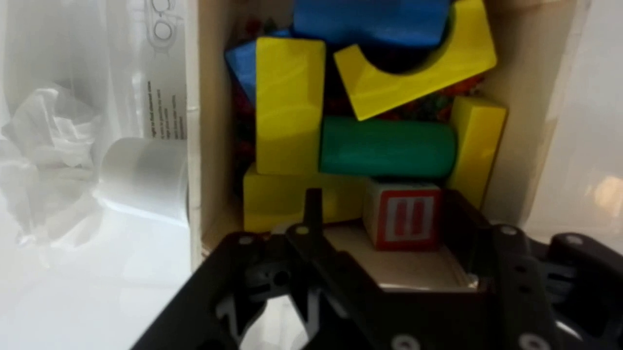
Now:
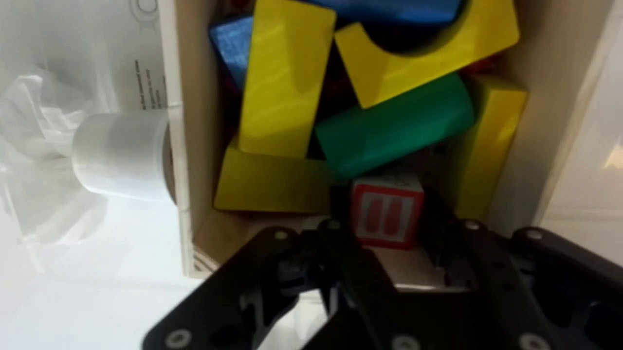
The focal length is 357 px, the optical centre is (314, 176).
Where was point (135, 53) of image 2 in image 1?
[148, 75]
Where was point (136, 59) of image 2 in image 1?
[149, 80]
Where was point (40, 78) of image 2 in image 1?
[56, 92]
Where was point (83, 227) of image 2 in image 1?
[77, 235]
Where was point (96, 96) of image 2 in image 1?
[105, 112]
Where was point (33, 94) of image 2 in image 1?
[48, 105]
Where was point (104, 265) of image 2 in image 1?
[91, 279]
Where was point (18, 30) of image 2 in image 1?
[43, 49]
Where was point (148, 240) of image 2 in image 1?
[138, 255]
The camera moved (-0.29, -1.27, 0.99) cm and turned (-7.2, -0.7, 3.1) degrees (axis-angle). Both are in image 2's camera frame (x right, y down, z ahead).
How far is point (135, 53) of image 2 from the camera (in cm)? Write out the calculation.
Match in image 1: (148, 75)
Lens distortion: small
With the camera's turn undone = (148, 75) rotated by (7.2, 0.7, -3.1) degrees = (140, 35)
Shift in y = 35 - 53 = -18 px
Pixels from centre = 35 - 176 = -141 px
Depth = (focal length × move down - pixels from centre × move ahead) / shift = (357 × (-1.27) - (-141) × 0.99) / (-18) = (-453.39 - (-139.59)) / (-18) = -313.8 / (-18) = 17.4 cm
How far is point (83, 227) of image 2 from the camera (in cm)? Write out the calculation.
Match in image 1: (77, 235)
Lens distortion: small
With the camera's turn undone = (77, 235) rotated by (7.2, 0.7, -3.1) degrees = (89, 202)
Shift in y = 202 - 227 = -25 px
Pixels from centre = 202 - 176 = 26 px
Depth = (focal length × move down - pixels from centre × move ahead) / shift = (357 × (-1.27) - 26 × 0.99) / (-25) = (-453.39 - 25.74) / (-25) = -479.13 / (-25) = 19.2 cm
